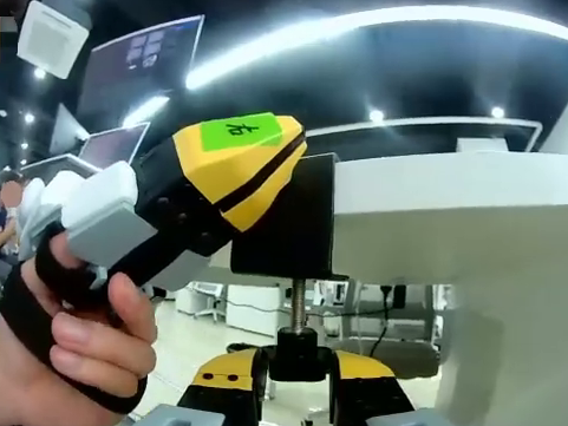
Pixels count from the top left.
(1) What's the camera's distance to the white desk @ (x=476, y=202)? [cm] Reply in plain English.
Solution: Around 7.4 centimeters.
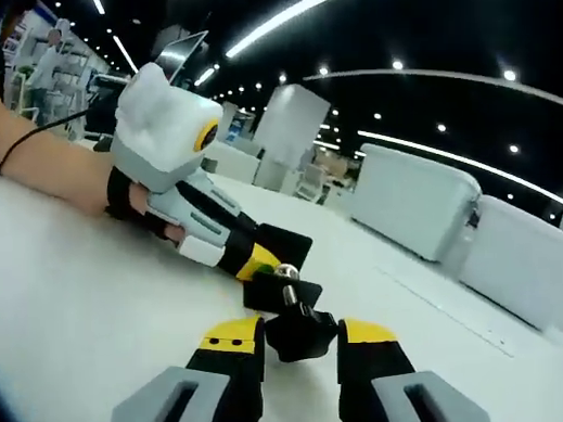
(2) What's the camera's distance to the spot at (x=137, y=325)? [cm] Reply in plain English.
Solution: Around 9.9 centimeters.
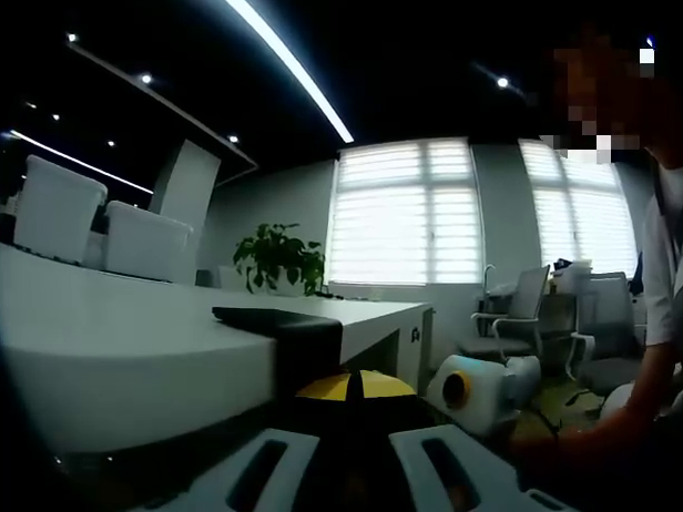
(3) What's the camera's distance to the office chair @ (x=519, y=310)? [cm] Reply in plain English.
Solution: Around 120.3 centimeters.
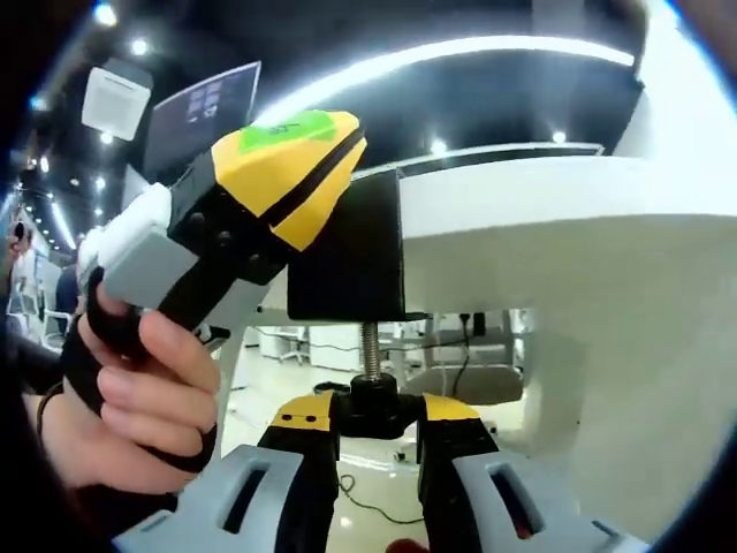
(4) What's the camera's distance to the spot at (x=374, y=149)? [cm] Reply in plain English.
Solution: Around 302.6 centimeters.
